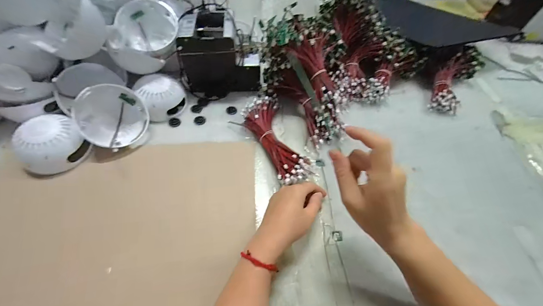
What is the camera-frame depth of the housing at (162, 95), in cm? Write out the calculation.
Edge pixels: (149, 74), (174, 116)
True size across the view ≈ 10.7 cm
Apparent size = sqrt((174 - 149)^2 + (116 - 74)^2) = 49 px
Focal length ≈ 230 px
Depth = focal length * true size / apparent size = 230 * 10.7 / 49 = 50.2 cm
